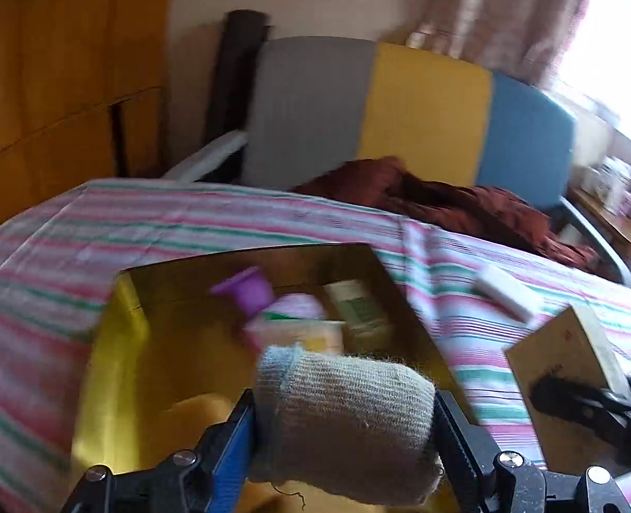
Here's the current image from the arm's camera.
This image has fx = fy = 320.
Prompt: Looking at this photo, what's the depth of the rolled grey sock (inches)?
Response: I'd say 3.5 inches.

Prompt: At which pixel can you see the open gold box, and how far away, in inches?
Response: (107,361), 9.0 inches

